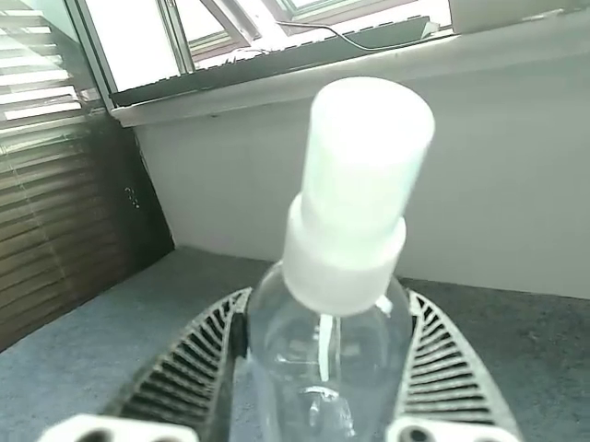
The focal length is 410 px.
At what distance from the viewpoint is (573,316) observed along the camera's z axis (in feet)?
1.30

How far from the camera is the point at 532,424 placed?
1.007ft

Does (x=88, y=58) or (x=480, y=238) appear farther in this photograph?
(x=88, y=58)

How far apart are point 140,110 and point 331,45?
12.61 inches

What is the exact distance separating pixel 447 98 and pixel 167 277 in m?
0.50

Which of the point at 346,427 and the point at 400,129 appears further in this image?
the point at 346,427

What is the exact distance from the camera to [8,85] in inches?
22.31

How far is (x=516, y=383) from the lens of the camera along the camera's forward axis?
1.126ft

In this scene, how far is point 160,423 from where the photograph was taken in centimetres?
7.7

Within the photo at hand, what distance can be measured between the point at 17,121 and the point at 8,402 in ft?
1.21

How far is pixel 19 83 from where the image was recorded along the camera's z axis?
22.75 inches

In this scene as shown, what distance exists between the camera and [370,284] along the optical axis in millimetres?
92

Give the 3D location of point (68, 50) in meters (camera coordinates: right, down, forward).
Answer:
(-0.355, -0.257, 0.624)

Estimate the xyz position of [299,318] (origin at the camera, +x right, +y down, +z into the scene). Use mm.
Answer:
(-2, 24, 102)

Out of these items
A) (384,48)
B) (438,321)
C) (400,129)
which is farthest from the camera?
(384,48)

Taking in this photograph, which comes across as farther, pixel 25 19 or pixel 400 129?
pixel 25 19

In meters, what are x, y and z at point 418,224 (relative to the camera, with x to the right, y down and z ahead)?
(0.132, 0.003, 0.484)

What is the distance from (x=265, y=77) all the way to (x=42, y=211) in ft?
1.29

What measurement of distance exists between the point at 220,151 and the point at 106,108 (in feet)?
0.71

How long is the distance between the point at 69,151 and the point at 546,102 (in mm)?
628

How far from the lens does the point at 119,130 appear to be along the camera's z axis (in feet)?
2.26

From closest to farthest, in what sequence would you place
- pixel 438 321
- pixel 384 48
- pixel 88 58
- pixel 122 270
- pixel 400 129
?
pixel 400 129 < pixel 438 321 < pixel 384 48 < pixel 88 58 < pixel 122 270

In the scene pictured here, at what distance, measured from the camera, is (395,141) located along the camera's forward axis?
0.217 feet
